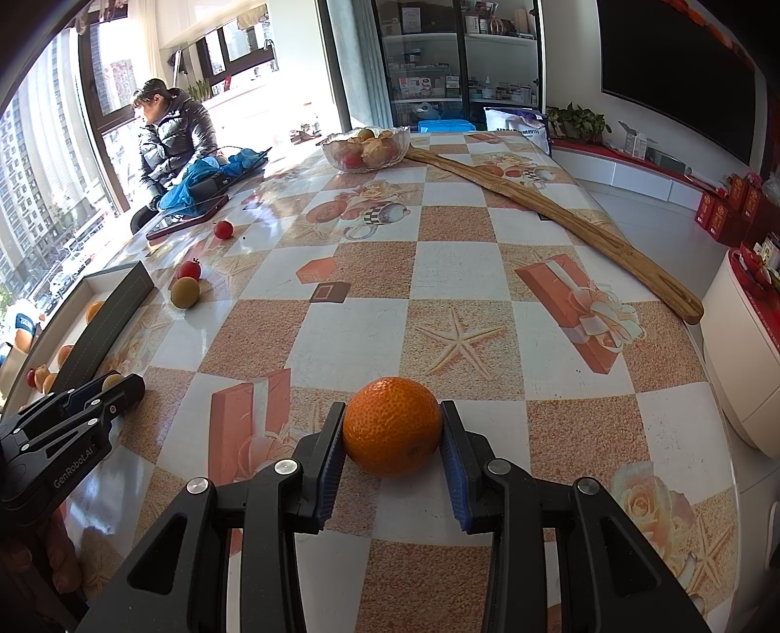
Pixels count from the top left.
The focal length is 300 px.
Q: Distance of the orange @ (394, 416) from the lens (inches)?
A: 4 in
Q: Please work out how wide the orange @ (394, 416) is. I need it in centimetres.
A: 3 cm
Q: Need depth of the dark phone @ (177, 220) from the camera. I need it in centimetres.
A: 36 cm
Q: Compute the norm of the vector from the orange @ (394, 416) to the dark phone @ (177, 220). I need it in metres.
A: 0.48 m
